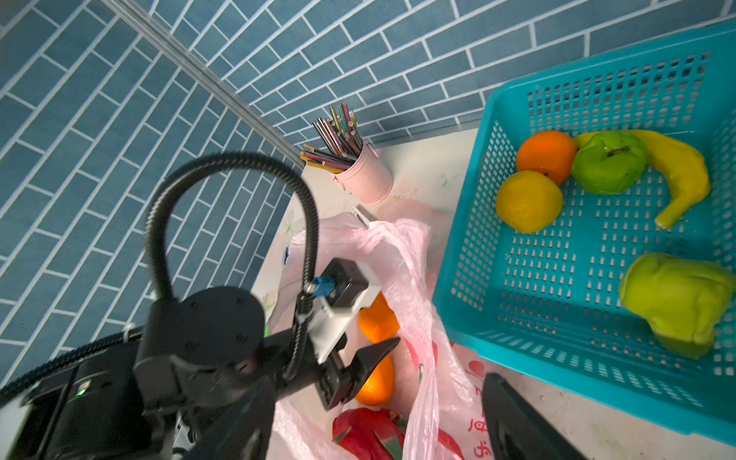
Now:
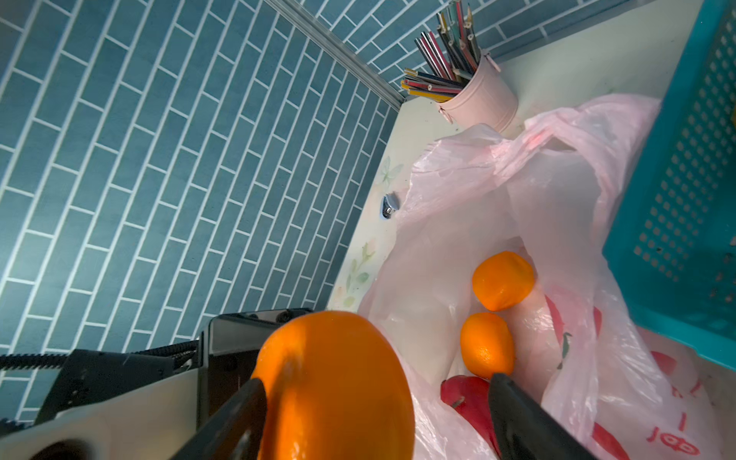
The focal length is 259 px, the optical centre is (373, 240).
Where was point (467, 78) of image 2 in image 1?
[353, 159]
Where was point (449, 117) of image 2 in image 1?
[341, 185]
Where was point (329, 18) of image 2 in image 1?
[235, 84]
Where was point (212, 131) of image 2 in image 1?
[77, 171]
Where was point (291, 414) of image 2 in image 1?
moved
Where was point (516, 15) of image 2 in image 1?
[389, 118]
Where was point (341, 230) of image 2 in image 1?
[240, 280]
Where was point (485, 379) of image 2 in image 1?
[369, 407]
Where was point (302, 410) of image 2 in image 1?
moved
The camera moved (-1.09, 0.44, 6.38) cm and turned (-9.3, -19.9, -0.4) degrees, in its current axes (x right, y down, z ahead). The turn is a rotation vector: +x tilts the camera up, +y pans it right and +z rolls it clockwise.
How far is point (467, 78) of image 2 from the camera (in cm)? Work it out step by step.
In image 1: (353, 159)
Lens distortion: small, but non-square pixels can throw off triangulation
Depth by eye ≈ 40.8 cm
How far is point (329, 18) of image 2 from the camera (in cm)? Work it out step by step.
In image 1: (235, 84)
Lens distortion: small, but non-square pixels can throw off triangulation
Depth by eye ≈ 63.8 cm
